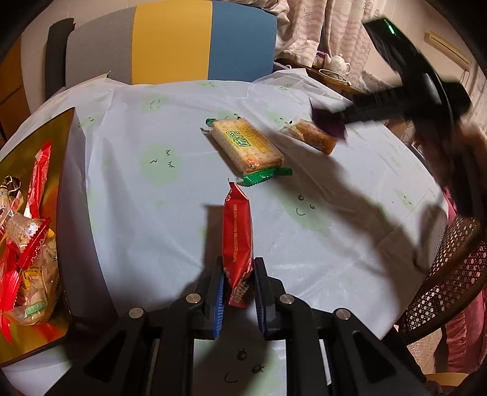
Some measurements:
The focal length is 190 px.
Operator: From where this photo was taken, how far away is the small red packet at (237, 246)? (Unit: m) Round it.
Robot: It's about 0.11 metres away.
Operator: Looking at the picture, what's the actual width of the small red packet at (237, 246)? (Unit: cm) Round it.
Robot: I'd estimate 2 centimetres.
